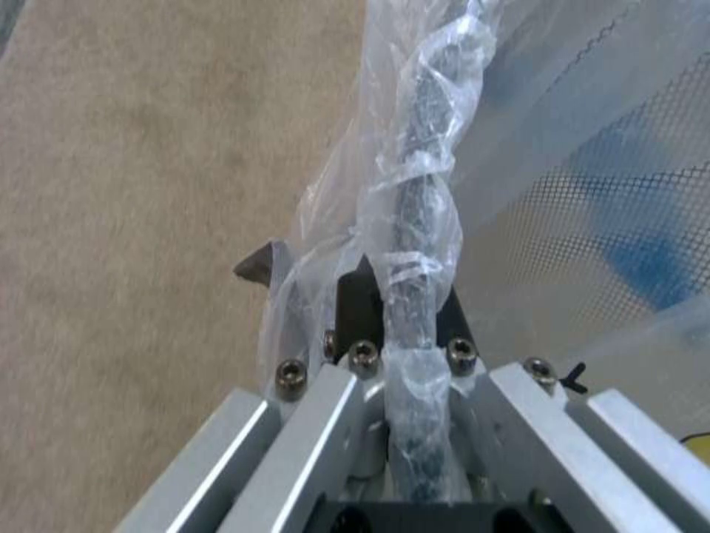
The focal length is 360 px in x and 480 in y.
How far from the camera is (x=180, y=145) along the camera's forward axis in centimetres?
46.2

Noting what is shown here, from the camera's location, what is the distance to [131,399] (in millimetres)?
372

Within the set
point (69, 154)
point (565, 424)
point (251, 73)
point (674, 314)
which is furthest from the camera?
point (251, 73)

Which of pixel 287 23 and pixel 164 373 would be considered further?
pixel 287 23

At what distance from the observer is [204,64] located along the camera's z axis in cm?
50.3

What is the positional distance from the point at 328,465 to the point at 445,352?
43 mm

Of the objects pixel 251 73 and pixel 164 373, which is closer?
pixel 164 373

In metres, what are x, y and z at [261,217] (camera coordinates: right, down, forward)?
(-0.119, -0.050, 0.454)

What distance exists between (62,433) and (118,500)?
0.250 ft

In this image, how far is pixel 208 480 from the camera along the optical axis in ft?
0.22

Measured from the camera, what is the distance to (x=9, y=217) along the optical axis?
39.9cm

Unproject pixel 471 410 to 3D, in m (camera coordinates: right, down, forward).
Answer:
(0.030, 0.027, 0.093)

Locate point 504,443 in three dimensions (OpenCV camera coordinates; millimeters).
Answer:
(34, 30, 82)

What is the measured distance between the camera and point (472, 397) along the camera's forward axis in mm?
93

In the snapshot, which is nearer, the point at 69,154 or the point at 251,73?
the point at 69,154

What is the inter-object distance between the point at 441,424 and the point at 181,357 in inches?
14.60

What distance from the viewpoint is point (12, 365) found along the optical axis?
36.0 cm

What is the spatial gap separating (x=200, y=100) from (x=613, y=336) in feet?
1.64

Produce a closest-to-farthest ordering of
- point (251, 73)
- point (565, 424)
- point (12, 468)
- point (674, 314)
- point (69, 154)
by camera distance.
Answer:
point (565, 424) → point (674, 314) → point (12, 468) → point (69, 154) → point (251, 73)

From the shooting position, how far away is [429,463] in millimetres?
91

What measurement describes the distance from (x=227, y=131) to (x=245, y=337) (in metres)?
0.21

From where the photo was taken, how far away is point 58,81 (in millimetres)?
455

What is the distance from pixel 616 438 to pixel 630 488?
0.01 metres
